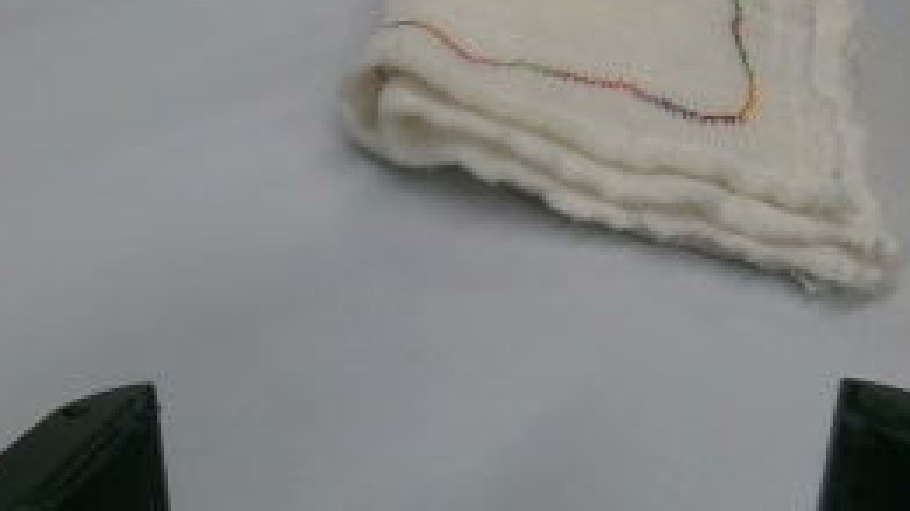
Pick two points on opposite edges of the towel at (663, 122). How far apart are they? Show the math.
Physical size ~ 14.0 cm
Edge pixels: (348, 122), (852, 122)
Size in pixels = 852 - 348 = 504 px
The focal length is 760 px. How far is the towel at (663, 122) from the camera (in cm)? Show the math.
Distance = focal length * physical size / size in pixels = 760 * 14.0 / 504 = 21.1 cm
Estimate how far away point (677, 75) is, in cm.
20.7
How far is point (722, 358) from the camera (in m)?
0.170
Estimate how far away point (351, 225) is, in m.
0.185
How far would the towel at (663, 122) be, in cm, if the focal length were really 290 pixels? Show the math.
Distance = focal length * physical size / size in pixels = 290 * 14.0 / 504 = 8.1 cm
